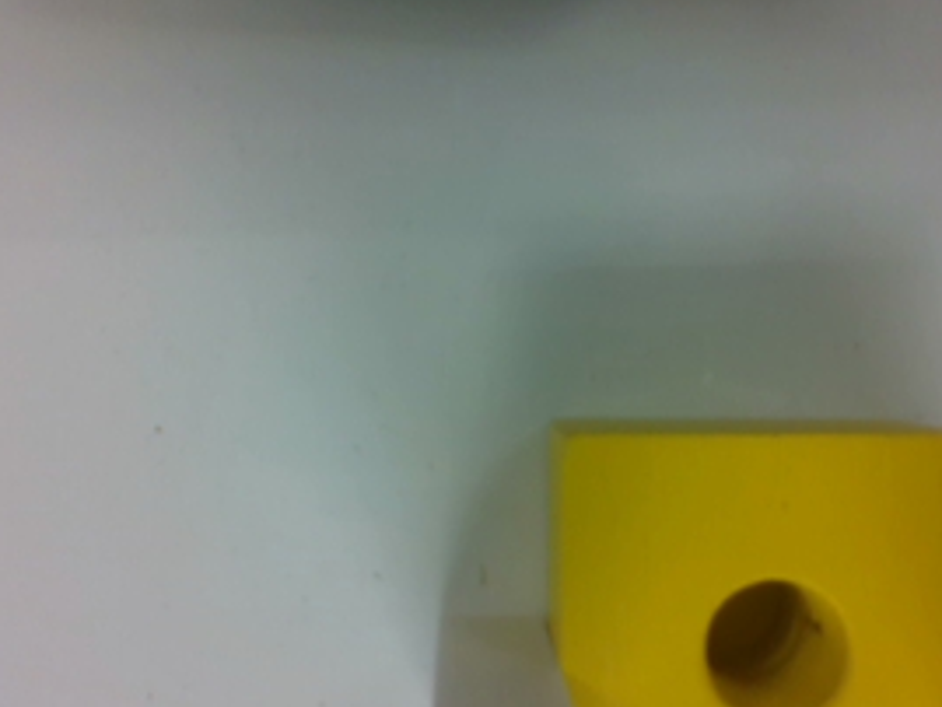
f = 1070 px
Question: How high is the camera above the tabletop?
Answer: roughly 14.7 centimetres

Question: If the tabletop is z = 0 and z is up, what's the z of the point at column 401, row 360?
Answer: roughly 0.0 centimetres

